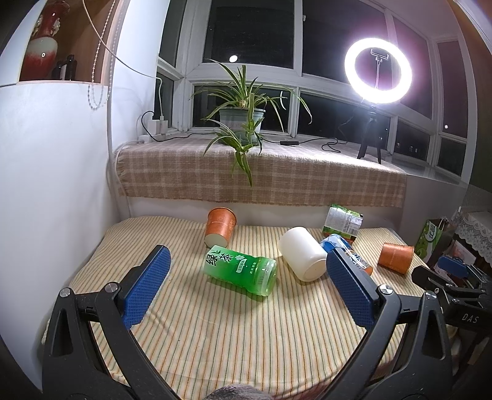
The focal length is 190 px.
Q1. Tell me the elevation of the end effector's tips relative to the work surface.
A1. The drop is 19.1 cm.

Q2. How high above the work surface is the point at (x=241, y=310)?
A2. It's 0.0 cm up.

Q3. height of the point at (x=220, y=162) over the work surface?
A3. It's 16.5 cm up.

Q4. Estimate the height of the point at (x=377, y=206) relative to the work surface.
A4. It's 6.7 cm up.

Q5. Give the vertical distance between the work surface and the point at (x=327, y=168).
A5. Its height is 17.3 cm.

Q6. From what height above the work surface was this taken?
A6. The camera is at 27.3 cm.

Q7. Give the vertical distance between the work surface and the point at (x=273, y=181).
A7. It's 12.4 cm up.

